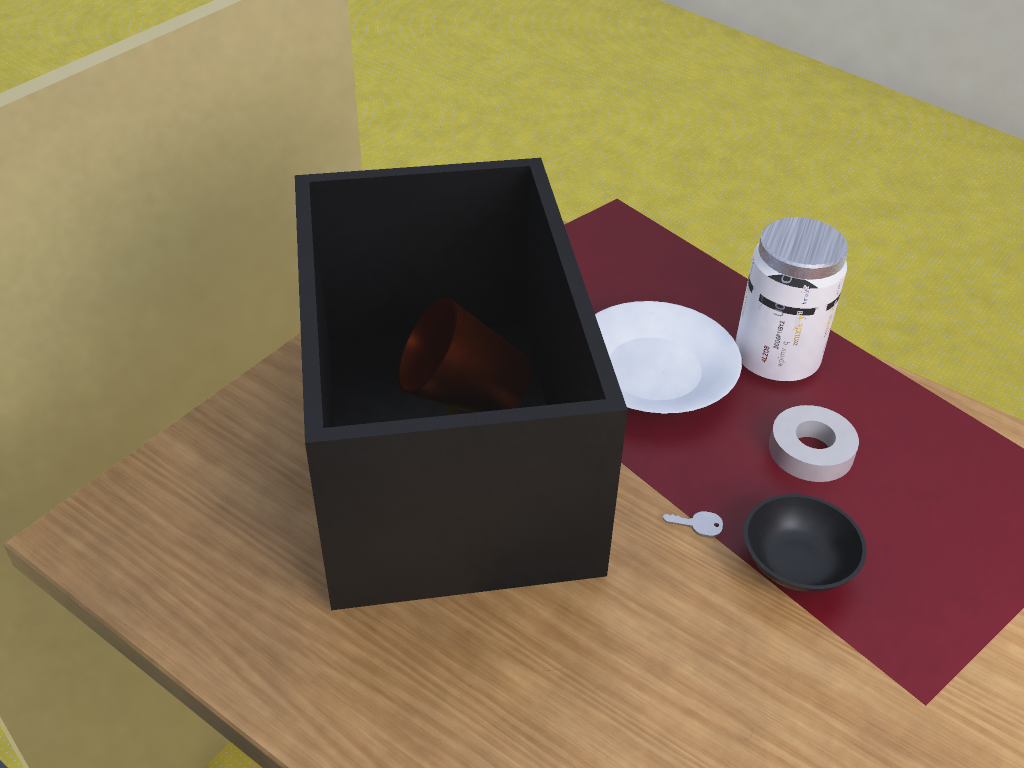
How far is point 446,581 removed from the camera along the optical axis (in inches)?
30.80

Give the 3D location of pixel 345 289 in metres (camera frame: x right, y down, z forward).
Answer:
(-0.143, -0.081, 0.954)

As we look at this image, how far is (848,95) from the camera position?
10.240ft

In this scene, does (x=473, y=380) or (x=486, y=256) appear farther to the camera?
(x=486, y=256)

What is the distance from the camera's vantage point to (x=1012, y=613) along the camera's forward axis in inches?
31.18

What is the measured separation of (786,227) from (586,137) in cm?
207.7

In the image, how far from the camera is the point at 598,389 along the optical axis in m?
0.721

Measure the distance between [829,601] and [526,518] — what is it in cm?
23.3

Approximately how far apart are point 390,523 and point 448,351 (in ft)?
0.480

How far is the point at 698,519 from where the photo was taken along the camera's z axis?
84.7 centimetres

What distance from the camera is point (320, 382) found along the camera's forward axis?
70.7 centimetres

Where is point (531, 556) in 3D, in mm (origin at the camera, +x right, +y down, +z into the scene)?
(14, 121, 779)

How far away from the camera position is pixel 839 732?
721 mm

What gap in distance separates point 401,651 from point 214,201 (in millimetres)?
583

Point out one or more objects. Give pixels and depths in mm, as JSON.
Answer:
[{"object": "plate", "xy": [668, 356], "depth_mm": 983}, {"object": "jar", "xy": [791, 298], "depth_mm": 899}]

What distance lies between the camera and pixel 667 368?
97.1 centimetres

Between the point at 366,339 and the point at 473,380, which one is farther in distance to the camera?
the point at 366,339

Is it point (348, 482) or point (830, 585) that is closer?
point (348, 482)
